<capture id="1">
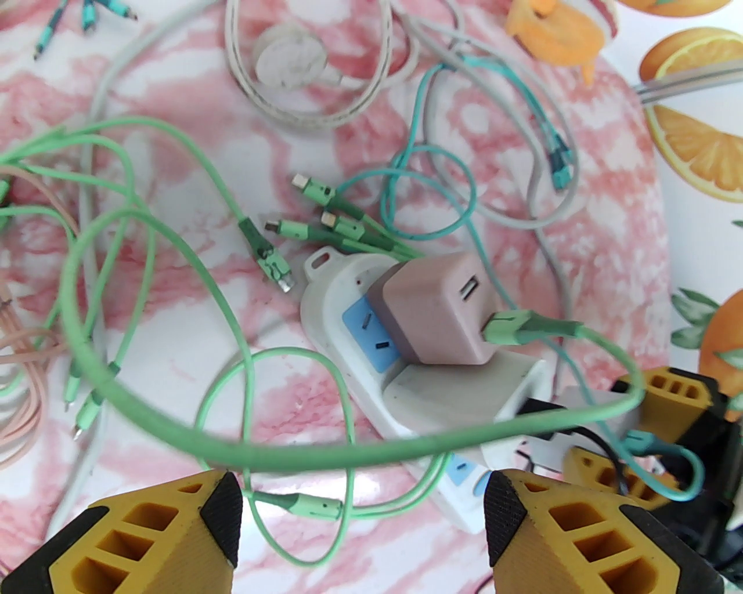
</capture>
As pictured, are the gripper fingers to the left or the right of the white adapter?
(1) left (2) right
1
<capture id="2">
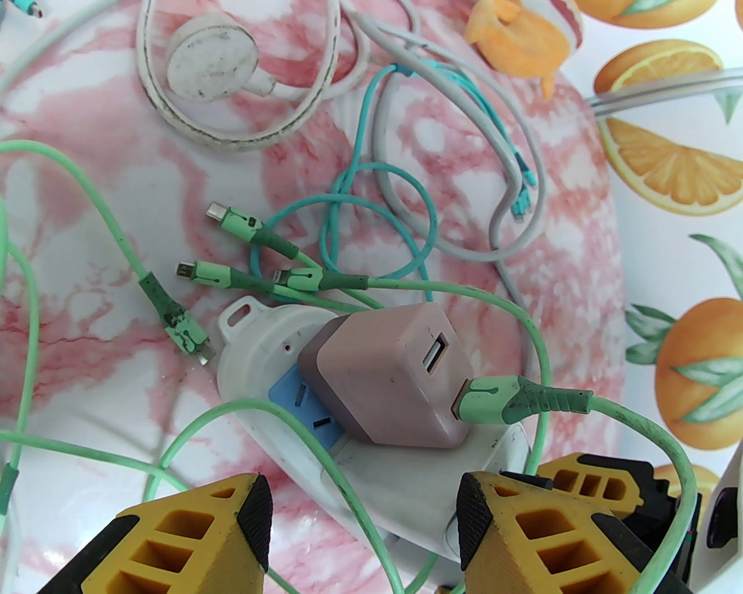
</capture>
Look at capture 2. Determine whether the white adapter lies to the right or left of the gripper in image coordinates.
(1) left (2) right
1
